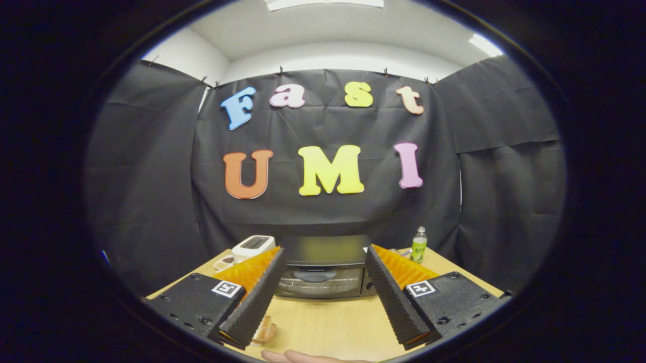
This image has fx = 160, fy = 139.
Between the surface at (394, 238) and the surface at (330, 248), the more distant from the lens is the surface at (394, 238).
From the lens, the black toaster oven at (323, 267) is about three hundred sixty millimetres away.
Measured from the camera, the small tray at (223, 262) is five hundred thirty-five millimetres away.
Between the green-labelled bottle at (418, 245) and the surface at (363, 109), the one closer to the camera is the green-labelled bottle at (418, 245).
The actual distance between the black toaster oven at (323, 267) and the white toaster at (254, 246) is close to three hundred twenty-one millimetres.
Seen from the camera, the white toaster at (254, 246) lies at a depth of five hundred thirty-one millimetres.
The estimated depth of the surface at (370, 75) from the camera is one thousand sixteen millimetres.
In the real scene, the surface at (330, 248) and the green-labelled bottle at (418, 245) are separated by three hundred forty-five millimetres, point to point.
